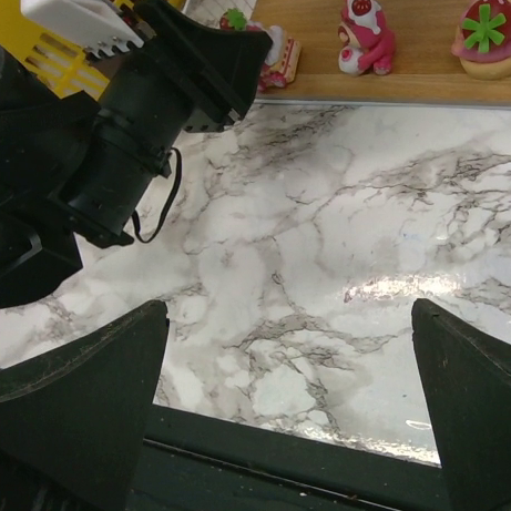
The TCP must translate sideways to align with the toy at pixel column 367, row 38, by 53 mm to the right.
Ignoring sideways offset, the toy at pixel column 367, row 38 is ahead of the fingertips along the tool axis by 243 mm.
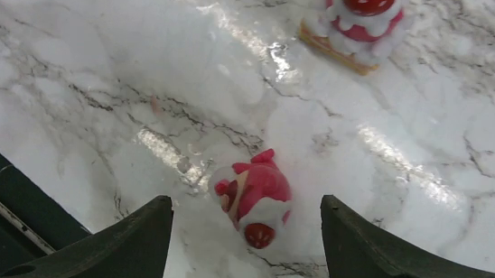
The TCP must translate sideways to align with the toy at pixel column 252, row 191, by 3 mm to the right.
Ignoring sideways offset, the toy at pixel column 252, row 191 is ahead of the fingertips along the tool axis by 13 mm.
